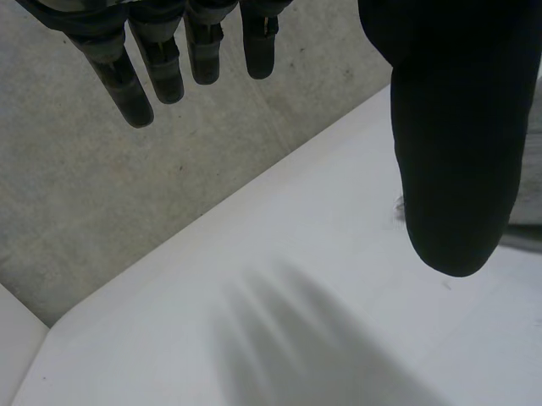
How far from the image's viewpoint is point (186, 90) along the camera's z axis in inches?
24.57

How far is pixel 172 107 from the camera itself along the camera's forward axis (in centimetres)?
62.0

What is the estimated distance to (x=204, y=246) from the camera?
0.52 m

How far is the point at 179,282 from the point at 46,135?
0.35 metres

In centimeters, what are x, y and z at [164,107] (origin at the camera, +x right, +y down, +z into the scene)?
(-19.9, -18.2, 61.5)

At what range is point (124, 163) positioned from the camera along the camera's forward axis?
60.6cm

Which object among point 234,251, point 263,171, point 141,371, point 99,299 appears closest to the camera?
point 141,371

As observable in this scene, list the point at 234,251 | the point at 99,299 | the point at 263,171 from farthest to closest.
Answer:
the point at 263,171 → the point at 99,299 → the point at 234,251

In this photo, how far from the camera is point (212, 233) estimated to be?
0.56 meters

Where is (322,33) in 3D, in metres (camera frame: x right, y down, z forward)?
(0.107, -0.367, 0.703)

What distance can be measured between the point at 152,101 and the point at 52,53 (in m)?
0.17

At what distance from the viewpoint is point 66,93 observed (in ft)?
1.83

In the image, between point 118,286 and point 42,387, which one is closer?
point 42,387

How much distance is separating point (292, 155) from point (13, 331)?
0.56 meters

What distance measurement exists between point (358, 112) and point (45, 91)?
1.931ft

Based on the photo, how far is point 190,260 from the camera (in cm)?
50.2

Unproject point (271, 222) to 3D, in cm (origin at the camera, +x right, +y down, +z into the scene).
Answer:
(-0.1, 2.4, 46.4)

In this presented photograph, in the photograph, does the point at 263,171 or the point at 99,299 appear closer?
the point at 99,299

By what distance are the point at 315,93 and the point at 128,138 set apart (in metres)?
0.39

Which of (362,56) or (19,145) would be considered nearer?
(19,145)

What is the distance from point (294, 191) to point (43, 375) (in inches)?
16.59

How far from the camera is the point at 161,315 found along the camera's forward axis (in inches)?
15.81

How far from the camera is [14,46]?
0.52 m
